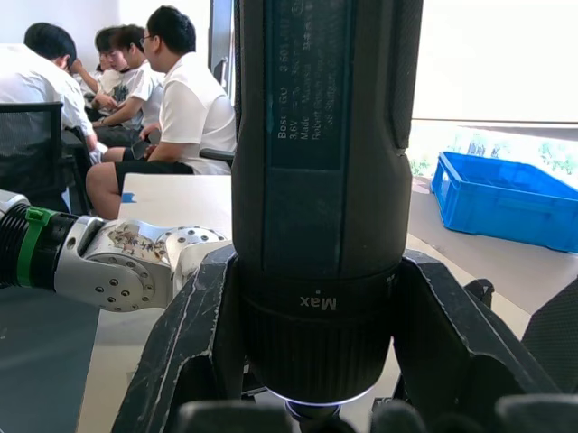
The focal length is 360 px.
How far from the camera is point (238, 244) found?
0.248 ft

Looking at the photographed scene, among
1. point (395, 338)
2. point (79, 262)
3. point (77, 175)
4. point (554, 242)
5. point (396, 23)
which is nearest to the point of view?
point (396, 23)

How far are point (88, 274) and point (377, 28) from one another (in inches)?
10.16

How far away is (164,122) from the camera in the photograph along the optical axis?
135.6 cm

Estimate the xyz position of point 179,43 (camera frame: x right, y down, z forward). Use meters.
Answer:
(-0.440, -0.679, 1.406)

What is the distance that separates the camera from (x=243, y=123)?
0.224ft

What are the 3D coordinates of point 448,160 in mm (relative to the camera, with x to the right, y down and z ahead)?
(318, -106, 702)

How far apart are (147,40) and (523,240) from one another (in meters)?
1.48

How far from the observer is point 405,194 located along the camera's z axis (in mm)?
71

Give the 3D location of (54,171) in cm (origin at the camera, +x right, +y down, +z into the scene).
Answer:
(-83.4, -14.6, 124.5)

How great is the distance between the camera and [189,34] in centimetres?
142.2

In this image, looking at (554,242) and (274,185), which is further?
(554,242)

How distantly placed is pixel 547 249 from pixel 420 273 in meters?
0.59

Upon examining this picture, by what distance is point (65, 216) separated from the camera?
26.3 cm

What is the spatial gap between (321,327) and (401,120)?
44 millimetres

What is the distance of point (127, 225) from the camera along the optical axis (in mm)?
273

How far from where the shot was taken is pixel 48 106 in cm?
110.3

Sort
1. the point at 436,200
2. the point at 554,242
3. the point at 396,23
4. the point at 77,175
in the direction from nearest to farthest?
the point at 396,23, the point at 554,242, the point at 436,200, the point at 77,175

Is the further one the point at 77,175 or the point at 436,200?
the point at 77,175

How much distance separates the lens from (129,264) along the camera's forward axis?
25.4 cm

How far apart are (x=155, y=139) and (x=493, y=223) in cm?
132.1

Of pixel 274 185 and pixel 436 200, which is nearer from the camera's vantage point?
pixel 274 185
